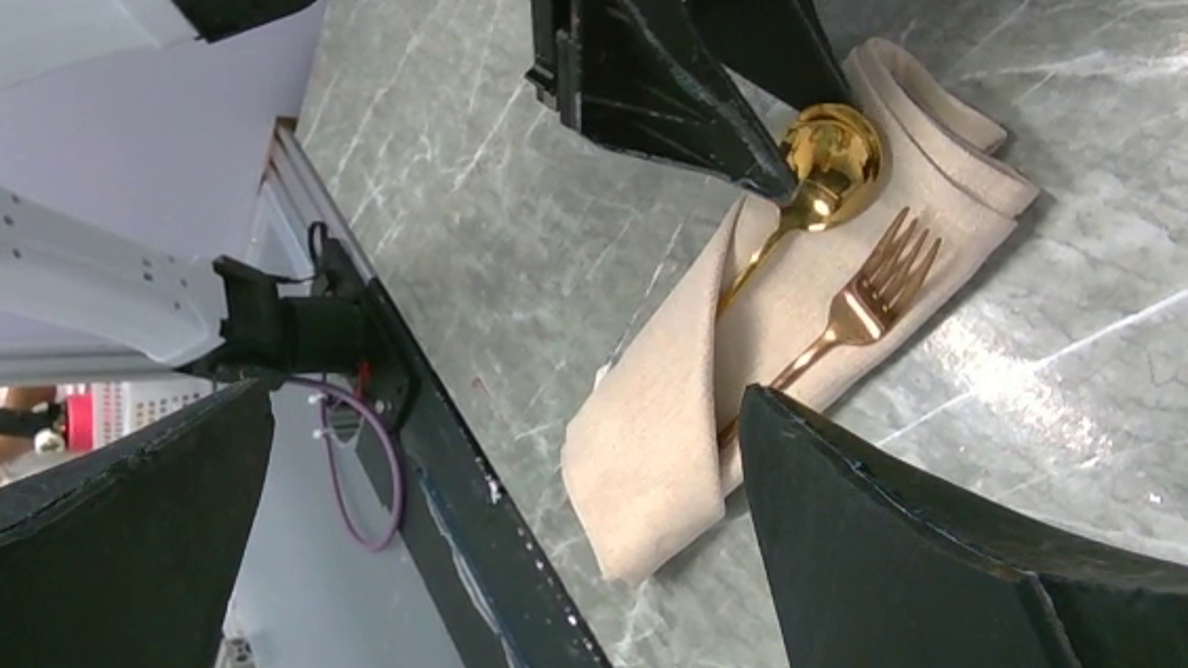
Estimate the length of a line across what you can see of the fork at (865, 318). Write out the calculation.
Physical span: about 2.2 cm
Opposite edges: (837, 297), (886, 334)
Apparent span = sqrt((886 - 837)^2 + (334 - 297)^2) = 61 px
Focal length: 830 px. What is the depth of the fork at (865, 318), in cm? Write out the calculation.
Depth = focal length * physical span / apparent span = 830 * 2.2 / 61 = 29.9 cm
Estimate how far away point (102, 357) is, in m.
0.902
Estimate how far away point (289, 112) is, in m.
0.859
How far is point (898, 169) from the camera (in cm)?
28.2
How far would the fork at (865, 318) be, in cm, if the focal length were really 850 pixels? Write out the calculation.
Depth = focal length * physical span / apparent span = 850 * 2.2 / 61 = 30.7 cm
